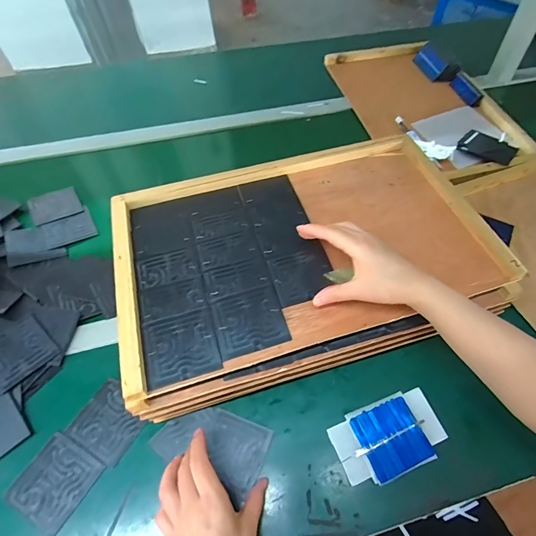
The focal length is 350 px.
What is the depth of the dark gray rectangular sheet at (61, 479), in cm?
40.4
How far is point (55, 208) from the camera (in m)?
0.630
